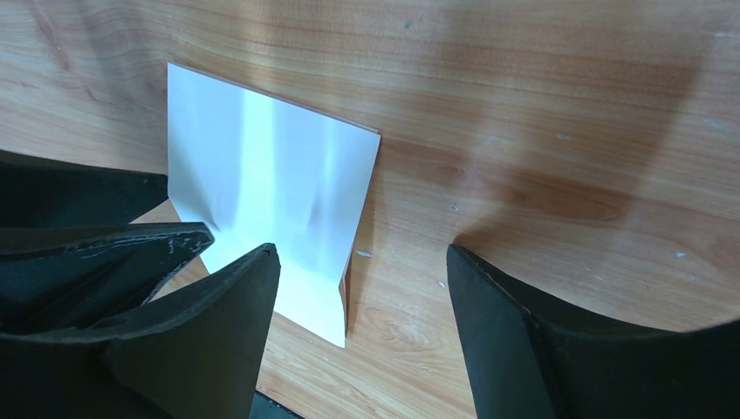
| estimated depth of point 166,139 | 20.4 cm |
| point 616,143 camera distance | 10.4 cm |
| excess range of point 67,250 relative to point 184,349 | 6.0 cm |
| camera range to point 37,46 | 21.6 cm |
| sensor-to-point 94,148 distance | 24.8 cm |
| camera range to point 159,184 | 20.8 cm |
